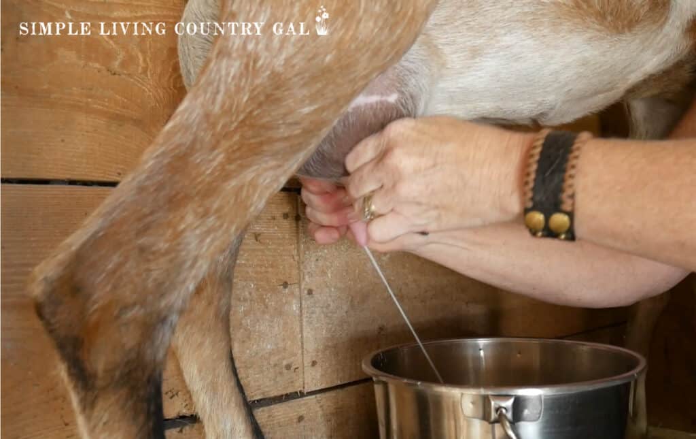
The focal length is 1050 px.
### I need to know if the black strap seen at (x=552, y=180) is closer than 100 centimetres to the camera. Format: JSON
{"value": true}

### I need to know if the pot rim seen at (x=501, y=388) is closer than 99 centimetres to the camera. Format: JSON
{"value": true}

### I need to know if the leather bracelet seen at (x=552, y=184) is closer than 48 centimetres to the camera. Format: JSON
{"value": false}

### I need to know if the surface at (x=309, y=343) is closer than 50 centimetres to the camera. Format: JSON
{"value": false}

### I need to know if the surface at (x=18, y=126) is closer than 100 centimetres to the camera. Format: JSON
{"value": true}

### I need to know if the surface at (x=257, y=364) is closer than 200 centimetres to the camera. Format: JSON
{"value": true}

